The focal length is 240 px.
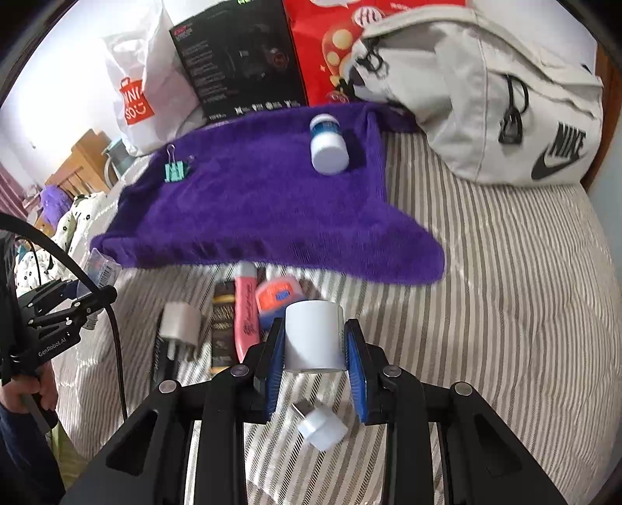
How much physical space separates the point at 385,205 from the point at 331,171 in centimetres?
9.3

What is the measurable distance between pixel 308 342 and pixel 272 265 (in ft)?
0.321

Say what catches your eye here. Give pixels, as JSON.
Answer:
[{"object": "dark blue sleeve", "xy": [23, 446]}]

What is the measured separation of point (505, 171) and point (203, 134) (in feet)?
1.282

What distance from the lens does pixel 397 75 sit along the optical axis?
0.164 m

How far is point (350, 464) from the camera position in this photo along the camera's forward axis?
109 millimetres

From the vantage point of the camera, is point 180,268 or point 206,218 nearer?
point 180,268

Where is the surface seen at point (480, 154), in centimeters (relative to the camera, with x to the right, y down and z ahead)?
(15.1, -10.1, 16.4)

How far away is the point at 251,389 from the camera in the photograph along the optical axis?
0.240 feet

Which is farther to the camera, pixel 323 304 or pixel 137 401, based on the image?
pixel 137 401

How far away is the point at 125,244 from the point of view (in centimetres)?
20.1

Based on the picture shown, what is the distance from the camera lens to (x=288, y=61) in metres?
0.255

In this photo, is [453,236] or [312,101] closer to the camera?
[453,236]

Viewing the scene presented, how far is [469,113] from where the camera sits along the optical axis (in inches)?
5.58

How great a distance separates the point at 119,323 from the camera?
191 mm

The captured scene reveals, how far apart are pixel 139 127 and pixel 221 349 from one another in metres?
0.461

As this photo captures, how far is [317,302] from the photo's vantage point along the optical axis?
11.0 centimetres

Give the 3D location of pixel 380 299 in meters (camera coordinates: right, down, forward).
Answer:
(0.045, 0.025, 0.162)
